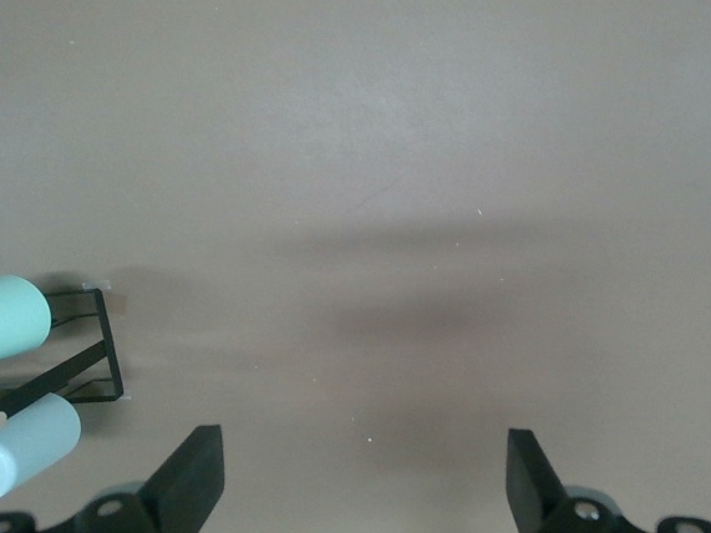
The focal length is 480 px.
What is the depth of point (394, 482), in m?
0.592
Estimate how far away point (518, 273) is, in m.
0.539
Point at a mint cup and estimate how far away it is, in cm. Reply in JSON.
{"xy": [20, 314], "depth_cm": 42.8}
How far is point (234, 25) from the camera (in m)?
0.483
